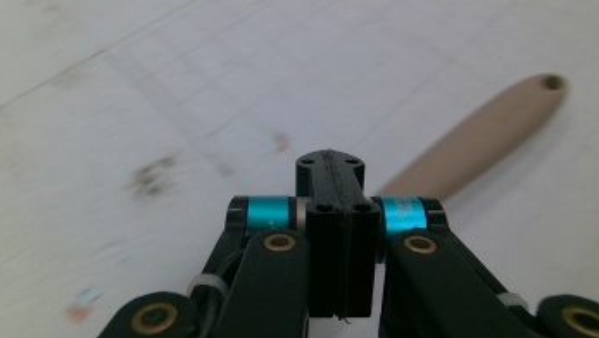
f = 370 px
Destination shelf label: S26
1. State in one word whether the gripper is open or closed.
Closed
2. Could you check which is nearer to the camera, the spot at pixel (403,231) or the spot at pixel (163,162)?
the spot at pixel (403,231)
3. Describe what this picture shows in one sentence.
A black robotic gripper with bright blue metallic parts is above a scuffed, whitish surface, with a long tan handle-like object that has a hole near its end lying to the right.
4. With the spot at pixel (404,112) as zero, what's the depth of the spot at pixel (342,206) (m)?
roughly -0.10 meters
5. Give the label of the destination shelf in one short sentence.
The destination shelf label is S26.
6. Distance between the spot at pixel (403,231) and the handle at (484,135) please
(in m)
roughly 0.12 meters
